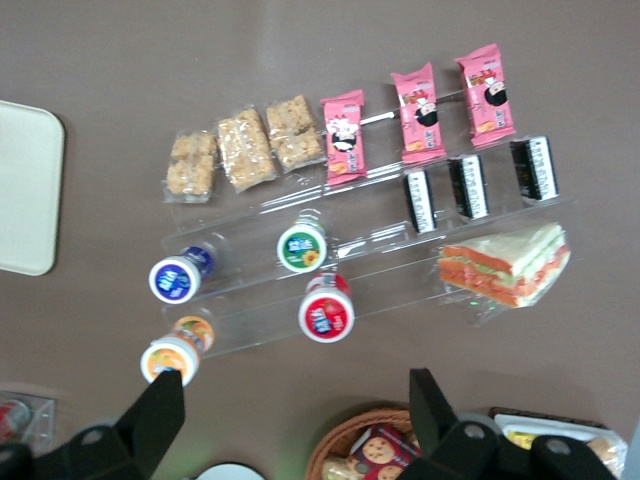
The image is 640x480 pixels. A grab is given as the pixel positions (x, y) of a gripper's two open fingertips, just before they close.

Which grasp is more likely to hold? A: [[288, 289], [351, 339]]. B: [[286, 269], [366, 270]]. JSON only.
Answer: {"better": "A", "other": "slips"}

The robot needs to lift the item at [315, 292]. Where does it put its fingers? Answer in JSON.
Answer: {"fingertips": [[292, 305], [362, 309]]}

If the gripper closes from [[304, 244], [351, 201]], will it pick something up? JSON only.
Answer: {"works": false, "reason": "finger_hits_object"}

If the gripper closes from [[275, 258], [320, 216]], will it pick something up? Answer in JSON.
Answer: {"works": true}

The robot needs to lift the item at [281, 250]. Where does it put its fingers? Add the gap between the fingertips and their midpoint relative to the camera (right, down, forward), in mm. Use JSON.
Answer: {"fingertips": [[270, 246], [337, 241]], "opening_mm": 81, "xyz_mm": [-25, 4, 472]}

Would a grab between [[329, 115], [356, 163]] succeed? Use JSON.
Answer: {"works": false, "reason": "too_narrow"}

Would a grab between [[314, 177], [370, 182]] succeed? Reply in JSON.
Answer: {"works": false, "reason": "off_balance"}

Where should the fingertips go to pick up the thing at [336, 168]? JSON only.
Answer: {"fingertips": [[320, 144], [367, 140]]}

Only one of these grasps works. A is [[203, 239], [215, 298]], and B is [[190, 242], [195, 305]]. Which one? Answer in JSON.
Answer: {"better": "B", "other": "slips"}

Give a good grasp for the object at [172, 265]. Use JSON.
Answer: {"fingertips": [[164, 250], [201, 300]]}

